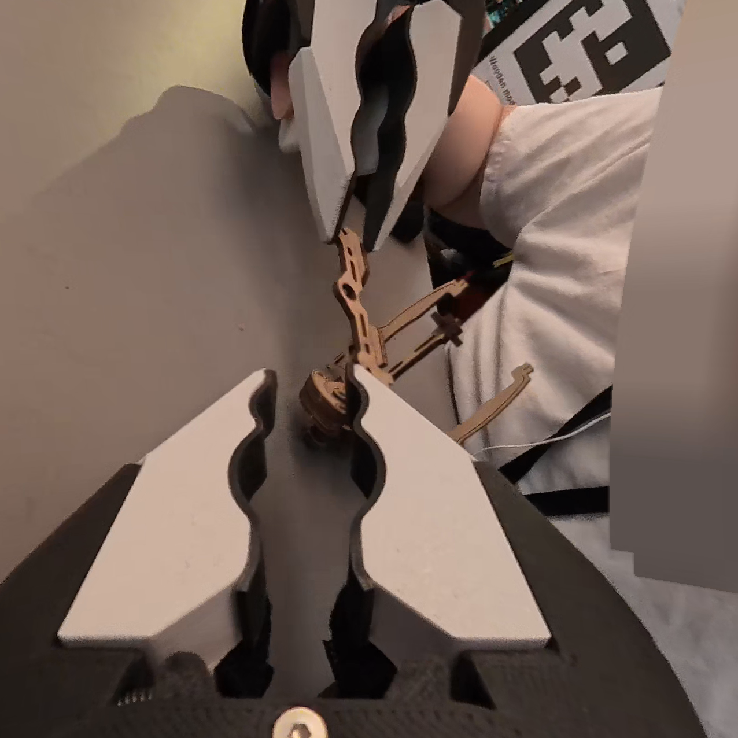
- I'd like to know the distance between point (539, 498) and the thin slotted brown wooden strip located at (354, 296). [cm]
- About 21.2 cm.
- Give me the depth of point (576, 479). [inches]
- About 12.8 in.
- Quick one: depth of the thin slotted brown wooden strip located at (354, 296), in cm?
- About 18.1 cm.
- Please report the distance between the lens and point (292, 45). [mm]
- About 179 mm.
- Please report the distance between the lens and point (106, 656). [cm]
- About 5.5 cm.
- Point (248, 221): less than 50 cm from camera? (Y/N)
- Y.
